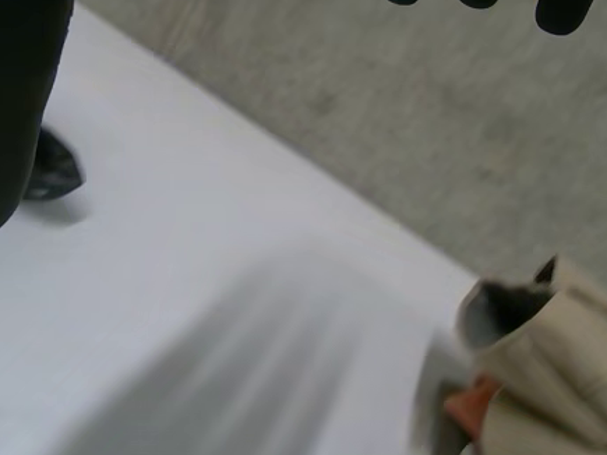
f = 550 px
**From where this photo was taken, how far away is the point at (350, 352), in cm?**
~40.3 cm

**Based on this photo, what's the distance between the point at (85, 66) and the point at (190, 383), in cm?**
~36.1 cm

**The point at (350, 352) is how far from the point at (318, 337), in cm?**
~2.8 cm

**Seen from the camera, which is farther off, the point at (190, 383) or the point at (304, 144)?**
the point at (304, 144)

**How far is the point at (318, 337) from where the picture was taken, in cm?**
~39.5 cm

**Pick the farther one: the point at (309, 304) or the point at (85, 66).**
the point at (85, 66)

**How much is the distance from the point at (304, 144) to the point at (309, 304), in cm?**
~29.6 cm

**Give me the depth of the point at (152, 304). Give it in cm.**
~33.5 cm

